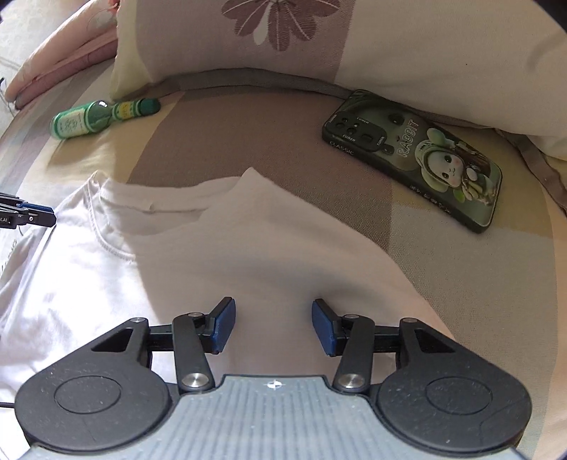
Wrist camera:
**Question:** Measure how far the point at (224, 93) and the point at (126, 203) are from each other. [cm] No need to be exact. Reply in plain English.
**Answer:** Straight-line distance, the point at (224, 93) to the point at (126, 203): 16 centimeters.

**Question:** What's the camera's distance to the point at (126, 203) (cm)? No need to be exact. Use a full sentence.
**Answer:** The distance from the camera to the point at (126, 203) is 22 centimeters.

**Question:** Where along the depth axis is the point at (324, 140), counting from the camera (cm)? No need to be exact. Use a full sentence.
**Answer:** The point at (324, 140) lies at roughly 21 centimeters from the camera.

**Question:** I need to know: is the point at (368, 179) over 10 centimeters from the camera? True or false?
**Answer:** true

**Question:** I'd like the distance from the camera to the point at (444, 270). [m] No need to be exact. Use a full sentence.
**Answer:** Looking through the camera, the point at (444, 270) is about 0.15 meters away.

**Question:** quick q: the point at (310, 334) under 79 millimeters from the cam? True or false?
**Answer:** false

